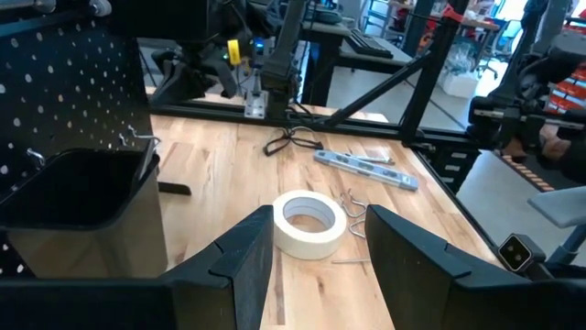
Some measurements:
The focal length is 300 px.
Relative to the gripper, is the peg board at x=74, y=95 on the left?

Yep

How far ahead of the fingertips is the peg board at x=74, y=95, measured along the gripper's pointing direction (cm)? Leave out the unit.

17.6

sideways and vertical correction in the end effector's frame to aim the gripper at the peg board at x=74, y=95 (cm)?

left 21.2, up 2.6

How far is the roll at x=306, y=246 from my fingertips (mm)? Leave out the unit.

310

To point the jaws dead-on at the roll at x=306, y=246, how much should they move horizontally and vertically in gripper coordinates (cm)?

right 0.4, down 18.4

